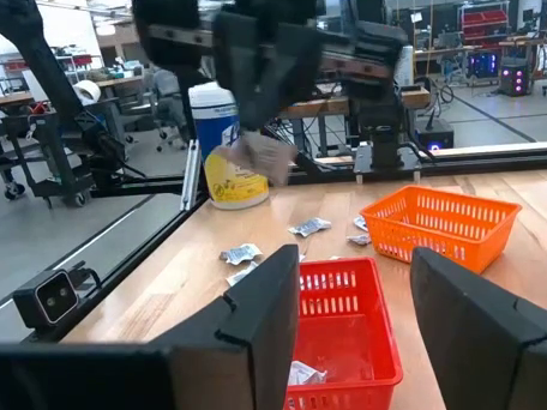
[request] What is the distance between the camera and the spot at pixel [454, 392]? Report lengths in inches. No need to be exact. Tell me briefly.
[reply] The depth of the spot at pixel [454, 392] is 3 in.
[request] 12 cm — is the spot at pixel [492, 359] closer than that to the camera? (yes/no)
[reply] Yes.
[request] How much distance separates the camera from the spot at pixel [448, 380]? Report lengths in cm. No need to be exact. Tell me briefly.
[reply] Looking through the camera, the spot at pixel [448, 380] is about 8 cm away.
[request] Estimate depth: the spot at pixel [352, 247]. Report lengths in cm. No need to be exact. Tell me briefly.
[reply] Along the camera's viewing axis, the spot at pixel [352, 247] is 55 cm out.
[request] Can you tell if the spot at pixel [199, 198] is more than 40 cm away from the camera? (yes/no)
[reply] Yes.
